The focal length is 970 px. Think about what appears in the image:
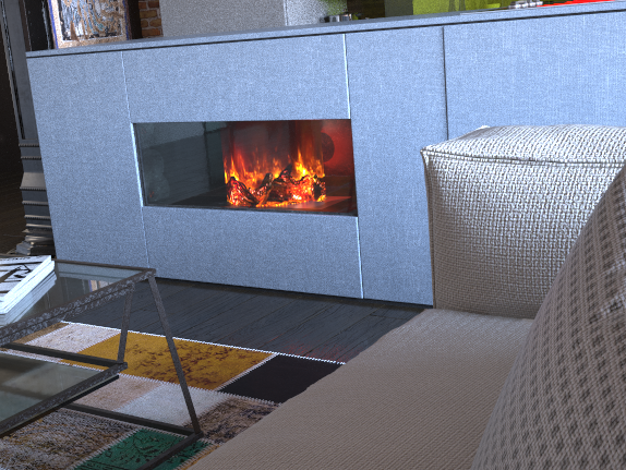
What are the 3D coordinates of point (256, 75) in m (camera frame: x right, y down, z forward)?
(-0.18, -0.50, 3.02)

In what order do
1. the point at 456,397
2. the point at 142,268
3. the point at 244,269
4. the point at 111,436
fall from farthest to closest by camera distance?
the point at 244,269, the point at 111,436, the point at 142,268, the point at 456,397

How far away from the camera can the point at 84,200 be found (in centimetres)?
356

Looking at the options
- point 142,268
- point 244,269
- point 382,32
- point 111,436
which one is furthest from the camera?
point 244,269

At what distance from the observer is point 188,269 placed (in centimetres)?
337

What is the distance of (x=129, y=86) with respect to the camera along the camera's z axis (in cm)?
331

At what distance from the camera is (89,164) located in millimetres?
3504

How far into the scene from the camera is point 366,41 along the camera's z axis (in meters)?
2.80

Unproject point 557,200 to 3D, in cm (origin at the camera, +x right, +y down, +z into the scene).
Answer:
(38, -5, 155)

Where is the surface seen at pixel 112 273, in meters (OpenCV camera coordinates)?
(-0.42, 0.08, 1.98)

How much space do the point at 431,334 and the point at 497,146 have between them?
1.12 feet

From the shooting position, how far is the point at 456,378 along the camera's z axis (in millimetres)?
1326

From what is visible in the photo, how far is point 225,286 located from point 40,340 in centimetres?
70

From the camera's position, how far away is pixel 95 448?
2090 millimetres

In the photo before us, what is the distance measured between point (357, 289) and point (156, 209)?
82 centimetres

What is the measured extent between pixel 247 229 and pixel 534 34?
1.13 metres

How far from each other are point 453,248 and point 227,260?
1677mm

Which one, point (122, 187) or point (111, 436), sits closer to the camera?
point (111, 436)

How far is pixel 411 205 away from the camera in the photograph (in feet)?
9.33

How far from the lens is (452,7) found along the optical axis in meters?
5.43

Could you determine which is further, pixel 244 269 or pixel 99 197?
pixel 99 197

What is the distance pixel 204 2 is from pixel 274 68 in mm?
3100
